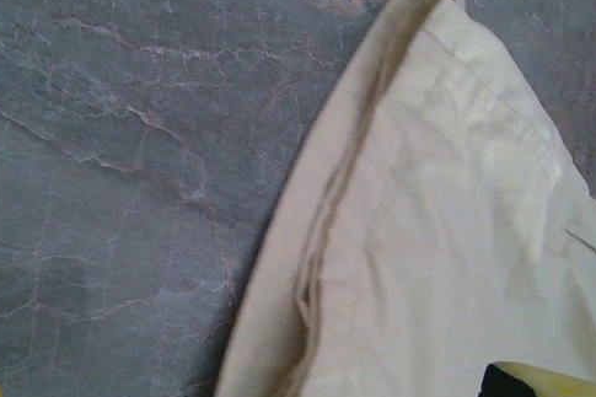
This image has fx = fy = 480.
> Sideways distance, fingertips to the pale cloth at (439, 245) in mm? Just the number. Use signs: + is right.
+104
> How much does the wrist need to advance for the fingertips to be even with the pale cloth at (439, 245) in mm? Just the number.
150
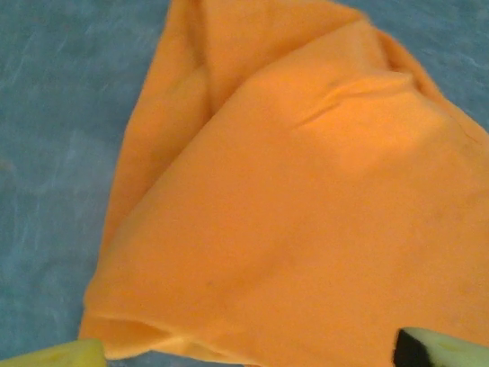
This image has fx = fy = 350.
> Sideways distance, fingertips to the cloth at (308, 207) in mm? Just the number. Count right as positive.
+42
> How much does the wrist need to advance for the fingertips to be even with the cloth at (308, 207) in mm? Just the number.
161
